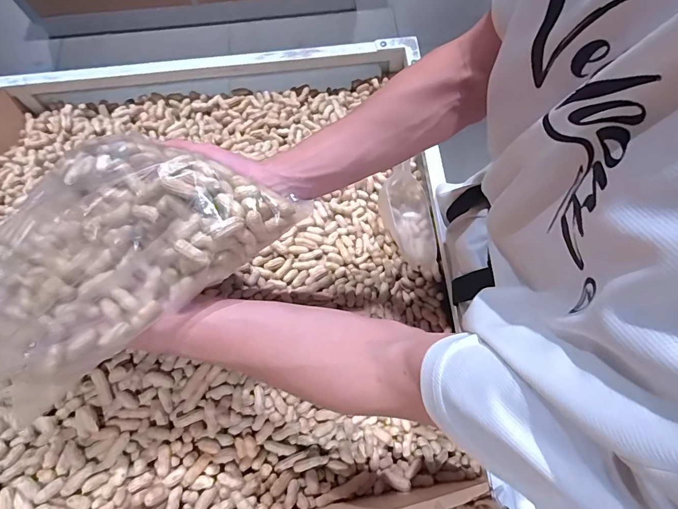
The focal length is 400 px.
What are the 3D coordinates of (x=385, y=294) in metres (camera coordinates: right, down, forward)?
(0.077, 0.064, 0.643)

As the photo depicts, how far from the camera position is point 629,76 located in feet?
0.599

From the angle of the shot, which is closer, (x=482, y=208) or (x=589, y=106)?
(x=589, y=106)

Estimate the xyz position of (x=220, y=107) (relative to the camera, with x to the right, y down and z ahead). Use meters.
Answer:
(-0.236, -0.296, 0.810)

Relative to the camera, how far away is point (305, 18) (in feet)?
7.394

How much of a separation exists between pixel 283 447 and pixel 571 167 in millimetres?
459

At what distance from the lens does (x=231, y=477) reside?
48.1 centimetres

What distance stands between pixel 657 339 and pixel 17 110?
3.429ft

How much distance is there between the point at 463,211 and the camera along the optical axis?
0.504 metres

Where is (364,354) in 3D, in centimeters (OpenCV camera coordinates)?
(2.1, 8.0, 31.8)

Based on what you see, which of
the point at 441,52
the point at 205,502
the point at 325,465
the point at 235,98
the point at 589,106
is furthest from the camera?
the point at 235,98

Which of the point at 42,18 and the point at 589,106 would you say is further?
the point at 42,18

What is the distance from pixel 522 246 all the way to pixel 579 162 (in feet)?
0.321

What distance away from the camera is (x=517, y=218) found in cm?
32.1

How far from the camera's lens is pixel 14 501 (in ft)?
1.439

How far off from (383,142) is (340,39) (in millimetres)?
2347

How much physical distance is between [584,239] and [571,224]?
2.0 cm

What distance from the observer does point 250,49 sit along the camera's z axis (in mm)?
2331

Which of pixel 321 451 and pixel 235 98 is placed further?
pixel 235 98

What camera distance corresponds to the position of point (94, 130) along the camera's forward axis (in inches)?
30.60

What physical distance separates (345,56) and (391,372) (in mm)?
676

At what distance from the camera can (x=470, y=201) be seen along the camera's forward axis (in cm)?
50.0

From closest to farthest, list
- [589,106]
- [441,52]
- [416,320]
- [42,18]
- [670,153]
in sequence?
[670,153]
[589,106]
[441,52]
[416,320]
[42,18]
